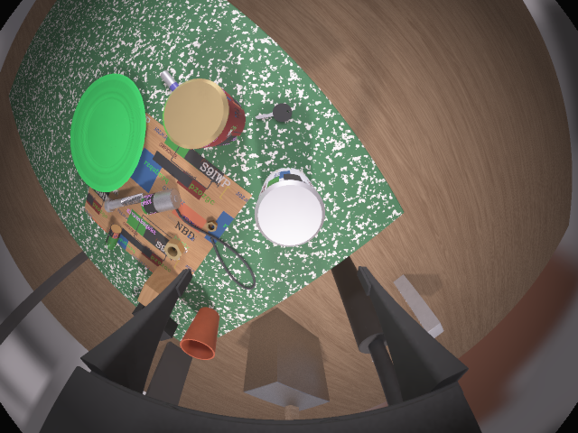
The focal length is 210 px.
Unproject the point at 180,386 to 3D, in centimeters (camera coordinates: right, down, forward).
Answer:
(-107.6, 168.2, 144.3)

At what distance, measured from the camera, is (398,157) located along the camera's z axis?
121.7 centimetres

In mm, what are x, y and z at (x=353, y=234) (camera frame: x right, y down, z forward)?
(110, 31, 351)

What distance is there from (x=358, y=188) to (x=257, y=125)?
0.182m

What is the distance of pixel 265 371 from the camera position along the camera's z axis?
1086 mm

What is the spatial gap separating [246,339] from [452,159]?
2.312 metres

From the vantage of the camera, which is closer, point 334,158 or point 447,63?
point 334,158

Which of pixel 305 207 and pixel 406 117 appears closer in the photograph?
pixel 305 207

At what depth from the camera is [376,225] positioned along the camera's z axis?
1.136ft

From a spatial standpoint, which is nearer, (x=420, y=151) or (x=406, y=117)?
(x=406, y=117)

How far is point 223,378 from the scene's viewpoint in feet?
6.689

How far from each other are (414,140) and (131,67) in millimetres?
1472

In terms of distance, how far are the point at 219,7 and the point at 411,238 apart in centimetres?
167.3

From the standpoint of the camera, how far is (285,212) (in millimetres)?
216

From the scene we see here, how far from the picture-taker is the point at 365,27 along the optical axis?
91.1cm

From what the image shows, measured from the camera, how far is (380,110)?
111.3 centimetres

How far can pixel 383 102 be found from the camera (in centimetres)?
109.5
